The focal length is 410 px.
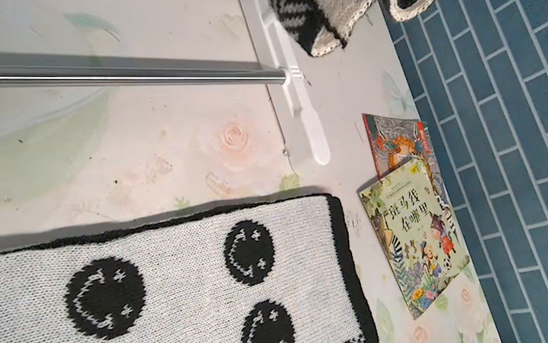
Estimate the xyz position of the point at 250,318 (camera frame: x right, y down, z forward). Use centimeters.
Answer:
(-2.2, 13.1, 41.0)

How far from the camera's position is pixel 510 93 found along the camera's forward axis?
689 mm

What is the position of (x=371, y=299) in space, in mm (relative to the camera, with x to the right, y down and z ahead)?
(130, 155, 548)

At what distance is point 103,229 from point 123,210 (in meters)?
0.023

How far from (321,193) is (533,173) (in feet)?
1.304

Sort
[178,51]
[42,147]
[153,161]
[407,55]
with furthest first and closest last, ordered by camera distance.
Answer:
[407,55] → [178,51] → [153,161] → [42,147]

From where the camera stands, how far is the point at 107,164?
39.1 centimetres

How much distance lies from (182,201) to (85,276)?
0.383 feet

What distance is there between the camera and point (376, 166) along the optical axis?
63.8 centimetres

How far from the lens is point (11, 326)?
11.82 inches

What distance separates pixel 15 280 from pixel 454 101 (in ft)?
2.383

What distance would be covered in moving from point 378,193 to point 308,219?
0.168 meters

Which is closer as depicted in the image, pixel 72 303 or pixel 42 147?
pixel 72 303

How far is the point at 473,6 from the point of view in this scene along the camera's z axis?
71.7 centimetres

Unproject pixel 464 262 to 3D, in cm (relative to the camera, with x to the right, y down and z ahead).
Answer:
(31.6, 13.9, 67.8)

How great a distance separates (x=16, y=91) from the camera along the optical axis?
1.188ft

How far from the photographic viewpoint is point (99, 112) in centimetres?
40.0

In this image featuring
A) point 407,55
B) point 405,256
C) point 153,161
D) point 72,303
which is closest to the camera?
point 72,303

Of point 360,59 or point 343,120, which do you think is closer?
point 343,120

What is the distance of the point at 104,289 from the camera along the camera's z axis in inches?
13.34

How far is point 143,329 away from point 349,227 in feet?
0.988

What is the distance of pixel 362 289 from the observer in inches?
19.65

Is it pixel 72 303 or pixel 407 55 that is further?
pixel 407 55
